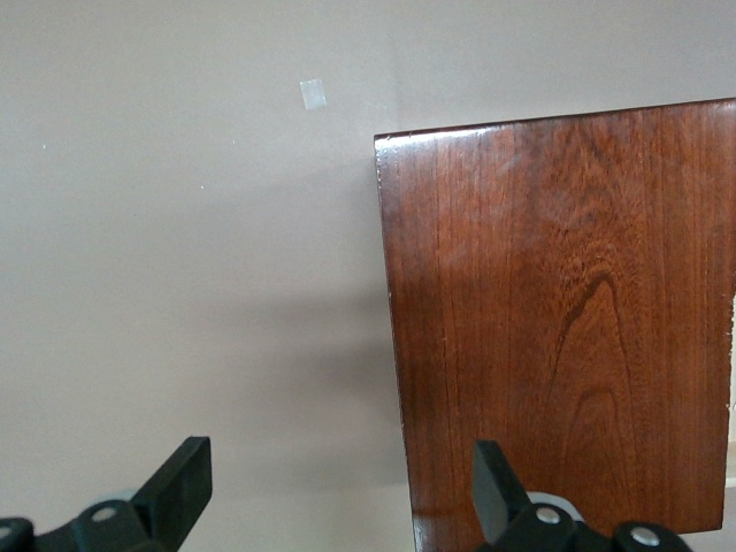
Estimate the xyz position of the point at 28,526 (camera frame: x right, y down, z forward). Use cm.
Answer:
(-8.0, 5.7, 10.4)

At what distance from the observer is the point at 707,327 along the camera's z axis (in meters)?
0.333

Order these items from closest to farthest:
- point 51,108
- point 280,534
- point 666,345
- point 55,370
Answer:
point 666,345 < point 51,108 < point 55,370 < point 280,534

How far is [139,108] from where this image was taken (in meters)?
0.501

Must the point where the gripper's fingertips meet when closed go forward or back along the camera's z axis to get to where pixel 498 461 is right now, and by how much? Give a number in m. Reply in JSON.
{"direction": "back", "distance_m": 0.033}

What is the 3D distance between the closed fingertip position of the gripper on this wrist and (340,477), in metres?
0.470

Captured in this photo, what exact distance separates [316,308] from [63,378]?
13.32 inches

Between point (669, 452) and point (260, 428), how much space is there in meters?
0.445

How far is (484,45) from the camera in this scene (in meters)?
0.489

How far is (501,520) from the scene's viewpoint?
0.115 m

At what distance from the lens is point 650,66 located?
19.42 inches

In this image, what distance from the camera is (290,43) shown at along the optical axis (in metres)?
0.488

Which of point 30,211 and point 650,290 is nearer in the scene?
point 650,290

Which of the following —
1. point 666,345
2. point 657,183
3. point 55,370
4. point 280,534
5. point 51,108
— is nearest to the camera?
point 657,183

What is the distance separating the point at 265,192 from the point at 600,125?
355 mm

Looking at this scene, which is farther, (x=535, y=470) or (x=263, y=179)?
(x=263, y=179)

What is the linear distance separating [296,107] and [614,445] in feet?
1.493

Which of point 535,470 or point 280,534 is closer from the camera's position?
point 535,470

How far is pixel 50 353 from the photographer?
0.556 metres

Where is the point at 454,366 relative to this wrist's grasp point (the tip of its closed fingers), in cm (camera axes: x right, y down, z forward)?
(7.3, 0.2, 17.3)

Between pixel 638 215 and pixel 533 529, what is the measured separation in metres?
0.285

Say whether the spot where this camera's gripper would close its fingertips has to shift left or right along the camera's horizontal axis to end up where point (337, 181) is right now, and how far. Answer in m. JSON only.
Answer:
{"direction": "left", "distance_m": 0.029}

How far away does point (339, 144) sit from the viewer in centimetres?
50.9

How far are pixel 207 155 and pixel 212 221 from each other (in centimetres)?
7.5

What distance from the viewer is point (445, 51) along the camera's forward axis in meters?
0.490

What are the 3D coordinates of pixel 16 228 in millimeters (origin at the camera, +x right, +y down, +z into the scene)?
(-423, -63, 526)

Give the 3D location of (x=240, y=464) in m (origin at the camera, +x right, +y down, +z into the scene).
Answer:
(-0.172, 0.241, 0.585)
